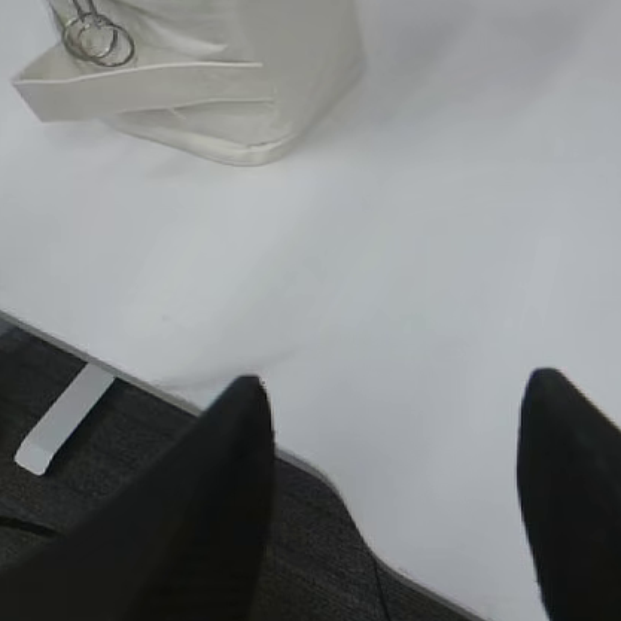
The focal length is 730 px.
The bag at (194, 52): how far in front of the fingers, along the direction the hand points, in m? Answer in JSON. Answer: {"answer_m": 0.319}
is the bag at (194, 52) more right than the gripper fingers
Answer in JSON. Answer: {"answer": false}
